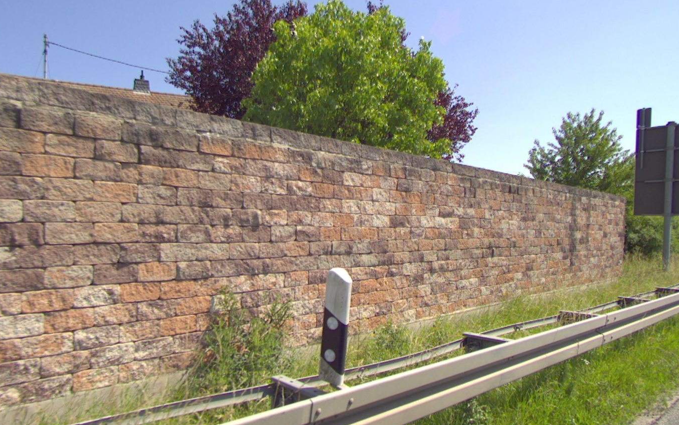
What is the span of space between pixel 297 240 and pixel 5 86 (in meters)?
2.89

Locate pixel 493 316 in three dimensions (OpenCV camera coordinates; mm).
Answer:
(2327, 1530, 7749)

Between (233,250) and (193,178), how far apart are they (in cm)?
75

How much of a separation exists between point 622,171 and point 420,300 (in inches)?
827

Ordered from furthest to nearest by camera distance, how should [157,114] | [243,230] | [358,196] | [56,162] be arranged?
[358,196] > [243,230] > [157,114] > [56,162]

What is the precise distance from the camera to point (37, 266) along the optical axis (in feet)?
10.6

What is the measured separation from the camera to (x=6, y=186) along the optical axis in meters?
3.08

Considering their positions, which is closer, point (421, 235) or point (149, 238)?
point (149, 238)

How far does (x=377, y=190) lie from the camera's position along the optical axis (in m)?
6.13

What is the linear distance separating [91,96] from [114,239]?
103cm

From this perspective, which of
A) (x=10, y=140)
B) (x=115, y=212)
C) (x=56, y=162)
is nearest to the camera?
(x=10, y=140)

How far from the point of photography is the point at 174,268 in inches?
159

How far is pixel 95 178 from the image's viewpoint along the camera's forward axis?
3547 mm

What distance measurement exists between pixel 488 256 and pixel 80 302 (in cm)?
653

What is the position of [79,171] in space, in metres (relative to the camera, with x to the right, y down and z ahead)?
(-1.89, -0.29, 3.45)

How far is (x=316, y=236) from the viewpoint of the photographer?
530 cm

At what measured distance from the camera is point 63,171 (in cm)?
337

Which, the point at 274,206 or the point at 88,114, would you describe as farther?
the point at 274,206

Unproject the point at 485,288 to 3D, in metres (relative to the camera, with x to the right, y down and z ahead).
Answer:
(2.34, 1.20, 8.28)

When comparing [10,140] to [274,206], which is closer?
[10,140]

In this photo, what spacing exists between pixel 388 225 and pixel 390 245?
0.81 feet

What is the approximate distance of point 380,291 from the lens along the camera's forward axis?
6.17 metres

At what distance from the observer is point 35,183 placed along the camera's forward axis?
3.23 metres
